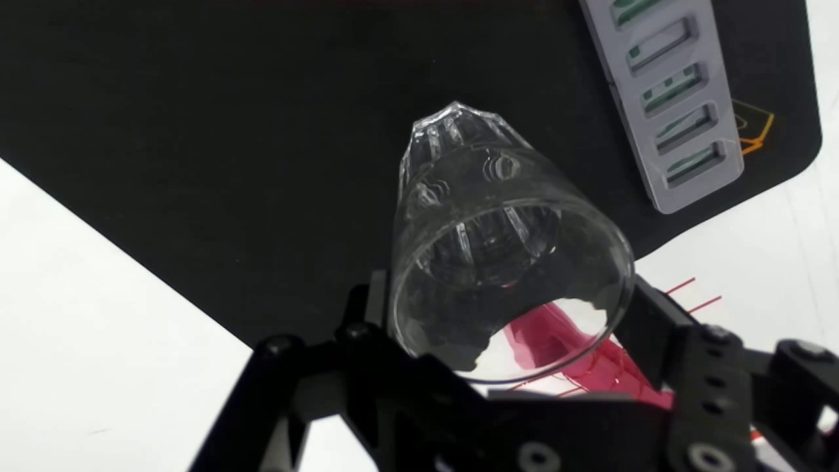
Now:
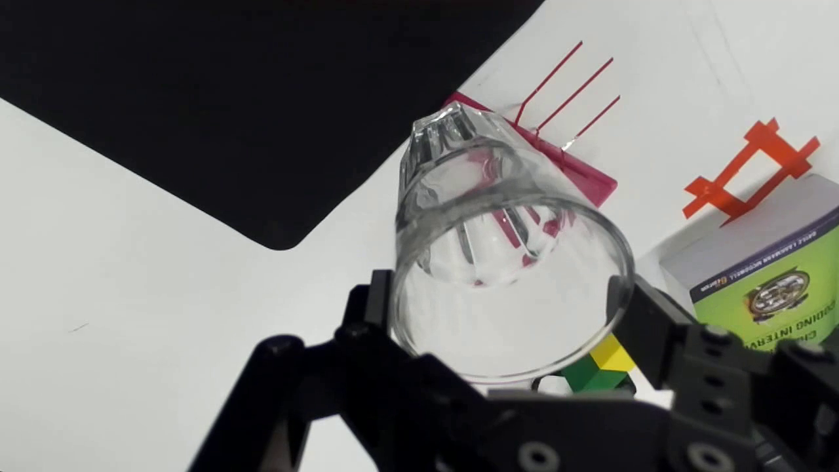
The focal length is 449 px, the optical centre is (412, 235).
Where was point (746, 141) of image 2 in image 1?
hidden
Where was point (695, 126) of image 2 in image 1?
hidden
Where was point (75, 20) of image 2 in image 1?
[199, 185]
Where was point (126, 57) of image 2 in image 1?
[237, 221]
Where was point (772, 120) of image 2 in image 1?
out of view
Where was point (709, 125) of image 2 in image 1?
hidden
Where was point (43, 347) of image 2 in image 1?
[57, 441]
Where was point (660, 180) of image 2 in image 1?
hidden
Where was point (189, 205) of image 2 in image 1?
[250, 348]
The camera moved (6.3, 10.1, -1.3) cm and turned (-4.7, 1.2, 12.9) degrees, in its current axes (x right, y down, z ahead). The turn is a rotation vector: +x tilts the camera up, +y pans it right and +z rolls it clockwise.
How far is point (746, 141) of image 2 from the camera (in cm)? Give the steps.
Match in image 1: hidden, so can't triangulate
Depth by eye ≈ 41.4 cm
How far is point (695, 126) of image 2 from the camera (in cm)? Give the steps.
Match in image 1: hidden, so can't triangulate
Depth by eye ≈ 39.2 cm
